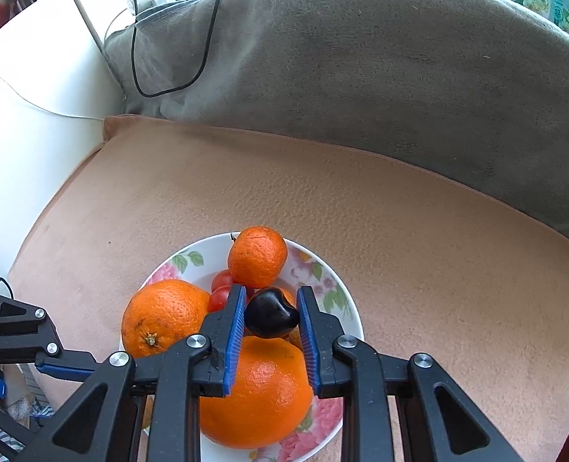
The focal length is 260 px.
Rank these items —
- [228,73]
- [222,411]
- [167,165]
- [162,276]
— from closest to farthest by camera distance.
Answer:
1. [222,411]
2. [162,276]
3. [228,73]
4. [167,165]

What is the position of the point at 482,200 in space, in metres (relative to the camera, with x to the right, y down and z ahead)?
(0.187, -0.027, 0.185)

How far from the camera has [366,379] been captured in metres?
0.061

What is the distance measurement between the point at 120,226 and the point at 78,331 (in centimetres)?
14.3

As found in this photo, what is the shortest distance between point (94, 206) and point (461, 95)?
1.513ft

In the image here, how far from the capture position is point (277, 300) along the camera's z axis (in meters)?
0.110

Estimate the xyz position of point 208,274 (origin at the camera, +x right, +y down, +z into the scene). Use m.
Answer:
(-0.061, 0.035, 0.197)

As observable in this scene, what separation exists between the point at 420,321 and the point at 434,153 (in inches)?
5.55

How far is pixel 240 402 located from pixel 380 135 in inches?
8.85

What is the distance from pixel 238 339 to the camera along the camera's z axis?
0.091 m

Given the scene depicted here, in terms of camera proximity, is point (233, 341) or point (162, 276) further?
point (162, 276)

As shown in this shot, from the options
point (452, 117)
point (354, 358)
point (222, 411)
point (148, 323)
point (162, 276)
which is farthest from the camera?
point (162, 276)

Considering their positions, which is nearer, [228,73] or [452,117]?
[452,117]

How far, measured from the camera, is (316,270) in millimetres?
169

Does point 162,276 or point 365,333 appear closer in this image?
point 365,333

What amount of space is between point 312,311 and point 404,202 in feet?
0.508

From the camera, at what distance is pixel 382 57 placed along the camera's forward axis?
0.142 m

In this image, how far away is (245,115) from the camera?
25.4 centimetres

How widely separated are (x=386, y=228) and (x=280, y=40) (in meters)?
0.179

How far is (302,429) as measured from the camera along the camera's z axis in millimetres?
117

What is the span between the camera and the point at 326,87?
185mm

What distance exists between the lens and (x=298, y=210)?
23.2 centimetres

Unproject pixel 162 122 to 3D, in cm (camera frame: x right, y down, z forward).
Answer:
(-20.9, -19.0, 37.6)
